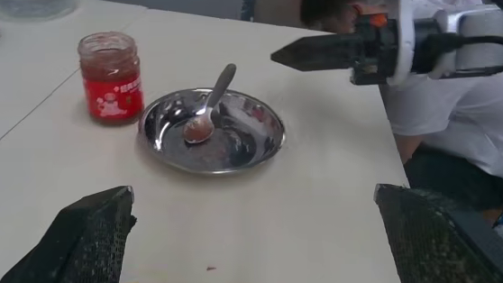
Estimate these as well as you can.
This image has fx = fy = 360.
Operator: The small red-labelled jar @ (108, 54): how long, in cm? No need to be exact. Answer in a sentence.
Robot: The length of the small red-labelled jar @ (108, 54) is about 9 cm.
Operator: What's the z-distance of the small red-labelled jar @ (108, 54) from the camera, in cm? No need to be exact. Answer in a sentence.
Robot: In this image, the depth of the small red-labelled jar @ (108, 54) is roughly 33 cm.
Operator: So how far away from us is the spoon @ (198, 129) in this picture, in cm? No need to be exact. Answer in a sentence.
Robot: The spoon @ (198, 129) is at a depth of 36 cm.
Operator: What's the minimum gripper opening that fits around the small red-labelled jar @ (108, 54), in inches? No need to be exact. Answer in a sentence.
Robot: The true width of the small red-labelled jar @ (108, 54) is 2 in.
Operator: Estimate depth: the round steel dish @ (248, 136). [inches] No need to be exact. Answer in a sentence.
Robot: The estimated depth of the round steel dish @ (248, 136) from the camera is 14 in.
